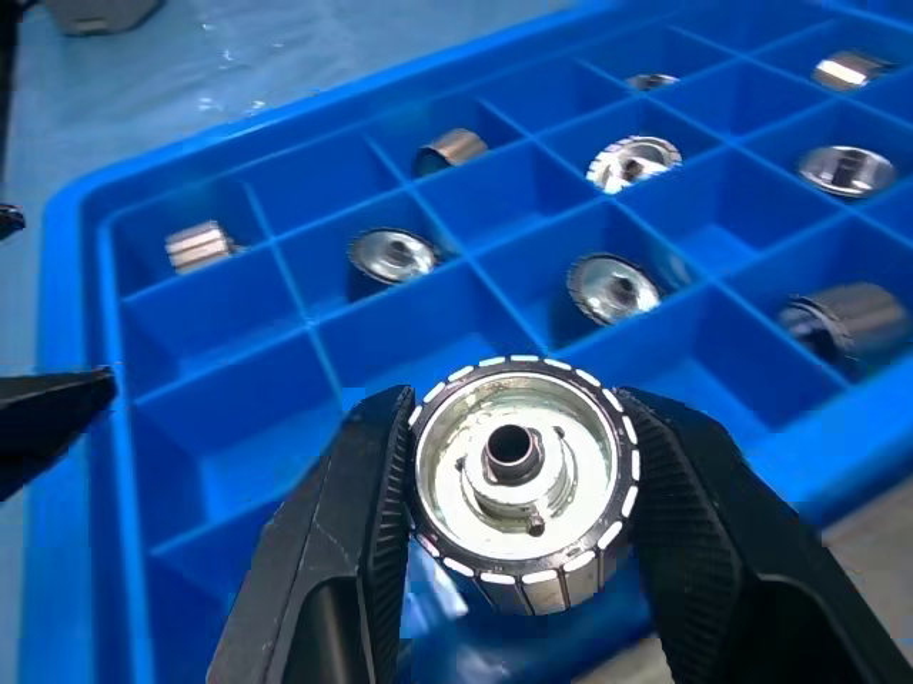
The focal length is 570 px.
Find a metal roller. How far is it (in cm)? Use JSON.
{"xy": [528, 456], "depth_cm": 8.0}
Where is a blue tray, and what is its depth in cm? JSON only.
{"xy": [246, 355], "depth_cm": 16.9}
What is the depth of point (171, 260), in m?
0.23
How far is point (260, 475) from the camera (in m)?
0.18
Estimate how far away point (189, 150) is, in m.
0.22
